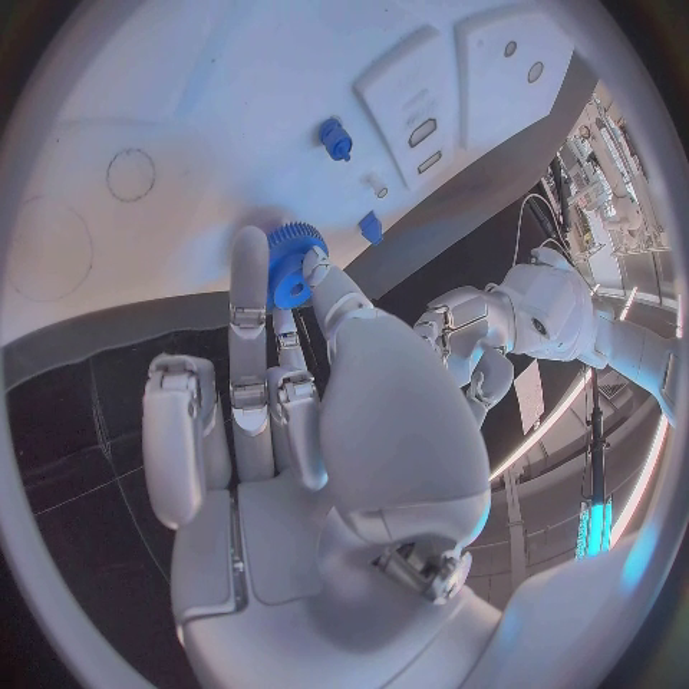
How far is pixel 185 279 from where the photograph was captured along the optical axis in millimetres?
120

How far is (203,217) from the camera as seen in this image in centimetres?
9.0

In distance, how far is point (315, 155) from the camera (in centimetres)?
9.7

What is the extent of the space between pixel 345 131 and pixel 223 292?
0.153m

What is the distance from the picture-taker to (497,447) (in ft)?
2.612

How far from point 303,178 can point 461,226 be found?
446 mm

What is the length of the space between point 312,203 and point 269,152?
5.6cm

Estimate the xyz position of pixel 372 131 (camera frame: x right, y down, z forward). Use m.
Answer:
(0.022, -0.109, 0.095)

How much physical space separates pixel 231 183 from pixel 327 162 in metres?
0.062

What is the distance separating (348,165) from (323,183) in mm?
20

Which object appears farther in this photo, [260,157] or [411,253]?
[411,253]

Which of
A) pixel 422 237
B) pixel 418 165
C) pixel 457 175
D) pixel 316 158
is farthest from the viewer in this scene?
pixel 422 237

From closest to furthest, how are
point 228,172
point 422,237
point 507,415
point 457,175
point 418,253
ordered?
point 228,172 → point 457,175 → point 422,237 → point 418,253 → point 507,415

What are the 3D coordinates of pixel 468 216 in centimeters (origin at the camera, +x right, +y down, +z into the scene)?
(28.8, -22.4, 33.4)

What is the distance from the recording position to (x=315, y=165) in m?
0.104

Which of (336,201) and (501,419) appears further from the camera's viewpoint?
(501,419)

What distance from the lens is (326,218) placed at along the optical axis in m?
0.161

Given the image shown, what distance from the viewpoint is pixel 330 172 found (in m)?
0.116

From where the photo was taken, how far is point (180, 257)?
101 mm

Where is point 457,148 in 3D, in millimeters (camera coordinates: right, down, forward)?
(114, -150, 128)

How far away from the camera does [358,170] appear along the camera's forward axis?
4.88 inches

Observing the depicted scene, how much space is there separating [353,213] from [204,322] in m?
0.187

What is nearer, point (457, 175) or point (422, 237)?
point (457, 175)
